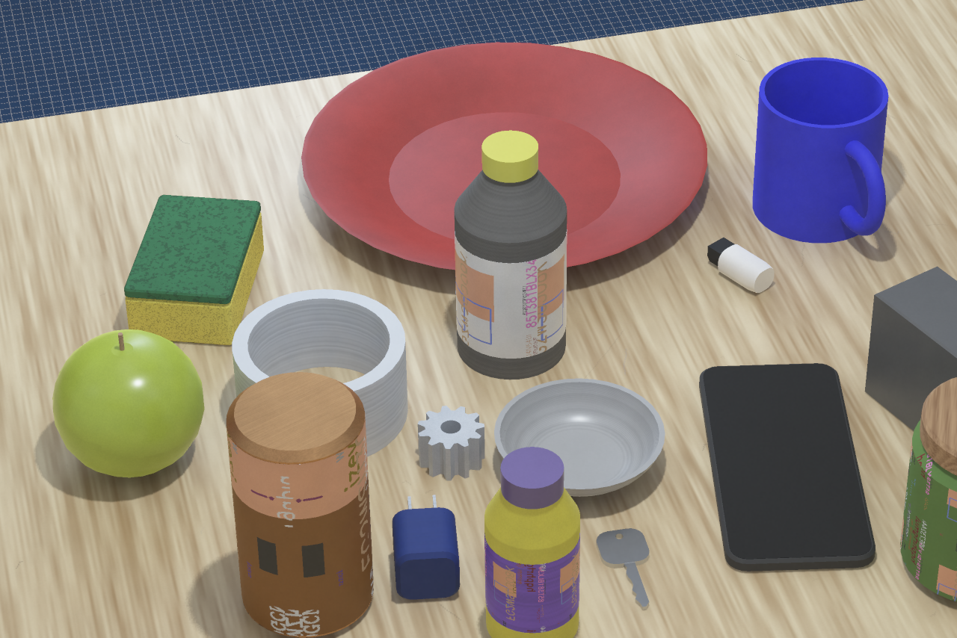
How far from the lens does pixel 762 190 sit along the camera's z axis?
1.596 meters

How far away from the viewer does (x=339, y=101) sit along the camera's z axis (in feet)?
5.507

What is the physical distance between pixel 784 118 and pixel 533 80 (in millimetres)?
216

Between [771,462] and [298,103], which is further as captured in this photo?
[298,103]

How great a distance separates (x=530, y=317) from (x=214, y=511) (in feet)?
0.664

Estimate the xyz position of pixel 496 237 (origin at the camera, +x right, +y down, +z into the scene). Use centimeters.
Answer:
(1.0, -4.3, 144.0)

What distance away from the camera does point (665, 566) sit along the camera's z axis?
1.378 metres

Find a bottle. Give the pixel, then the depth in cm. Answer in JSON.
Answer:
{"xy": [511, 264], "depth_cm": 144.8}

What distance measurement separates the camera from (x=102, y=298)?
1.560 meters

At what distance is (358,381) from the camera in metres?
1.422

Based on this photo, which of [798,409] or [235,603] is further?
[798,409]

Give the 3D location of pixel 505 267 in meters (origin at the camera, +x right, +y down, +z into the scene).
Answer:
(0.014, -0.027, 1.450)

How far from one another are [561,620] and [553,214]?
0.239 meters

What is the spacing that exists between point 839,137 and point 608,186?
0.156 m

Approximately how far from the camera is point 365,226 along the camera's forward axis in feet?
5.190

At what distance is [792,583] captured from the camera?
1.367 meters

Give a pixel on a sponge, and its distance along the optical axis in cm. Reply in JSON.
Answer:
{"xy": [195, 269], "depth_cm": 152.1}

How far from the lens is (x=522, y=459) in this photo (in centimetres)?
129.0
